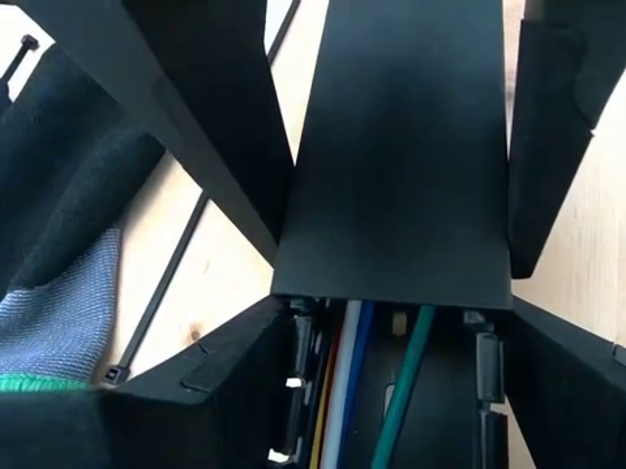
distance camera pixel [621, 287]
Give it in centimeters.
11.5 centimeters
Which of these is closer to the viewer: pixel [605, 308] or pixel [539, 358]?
pixel [539, 358]
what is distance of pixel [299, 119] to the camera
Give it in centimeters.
17.8 centimeters
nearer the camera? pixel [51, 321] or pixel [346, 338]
pixel [346, 338]
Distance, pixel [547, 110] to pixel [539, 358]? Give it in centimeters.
4.6 centimeters
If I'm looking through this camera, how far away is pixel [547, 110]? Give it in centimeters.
6.5 centimeters
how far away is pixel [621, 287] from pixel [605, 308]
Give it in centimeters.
0.8 centimeters
